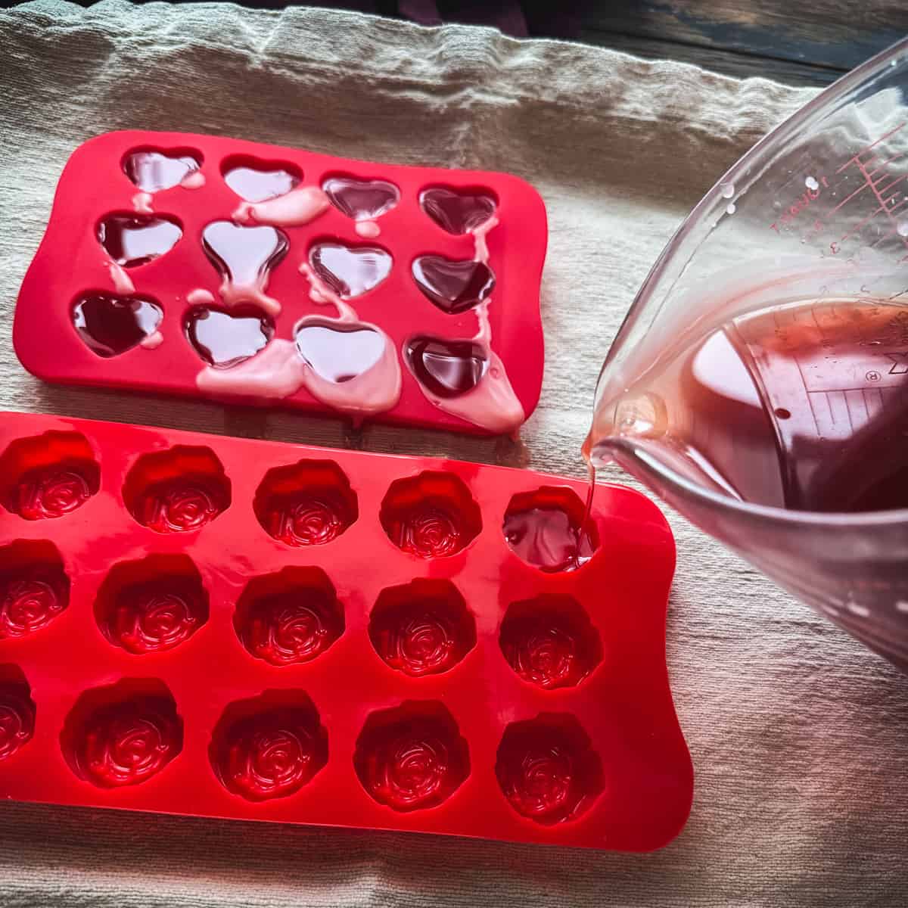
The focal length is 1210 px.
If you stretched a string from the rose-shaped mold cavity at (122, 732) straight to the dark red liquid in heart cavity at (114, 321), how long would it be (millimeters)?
around 117 mm

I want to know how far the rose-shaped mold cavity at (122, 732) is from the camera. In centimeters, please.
around 32.2 cm

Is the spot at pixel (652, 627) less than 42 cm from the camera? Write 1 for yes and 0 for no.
1

